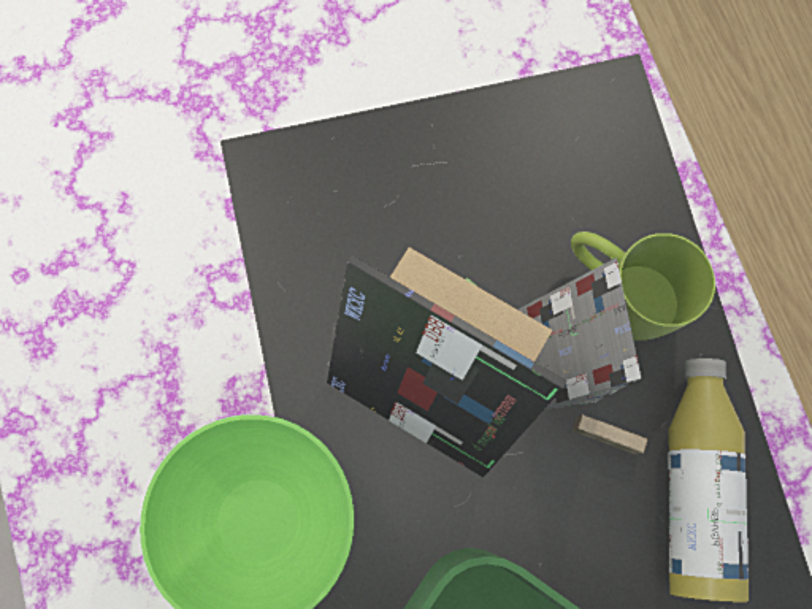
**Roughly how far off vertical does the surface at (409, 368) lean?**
14 deg

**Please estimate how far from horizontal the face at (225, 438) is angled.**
55 deg

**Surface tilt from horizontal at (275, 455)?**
41 deg

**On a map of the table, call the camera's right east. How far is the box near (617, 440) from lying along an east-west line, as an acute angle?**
21 deg

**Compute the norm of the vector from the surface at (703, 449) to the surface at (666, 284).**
6 inches

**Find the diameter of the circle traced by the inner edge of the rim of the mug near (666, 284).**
3 inches

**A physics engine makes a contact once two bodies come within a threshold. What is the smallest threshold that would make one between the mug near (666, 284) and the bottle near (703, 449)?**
1 inch

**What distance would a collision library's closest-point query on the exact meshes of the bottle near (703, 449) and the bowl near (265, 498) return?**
9 inches

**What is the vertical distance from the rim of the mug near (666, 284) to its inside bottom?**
3 inches

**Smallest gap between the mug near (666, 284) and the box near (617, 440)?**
3 inches

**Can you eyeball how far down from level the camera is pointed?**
76 deg

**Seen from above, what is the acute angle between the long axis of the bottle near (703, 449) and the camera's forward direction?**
0 deg

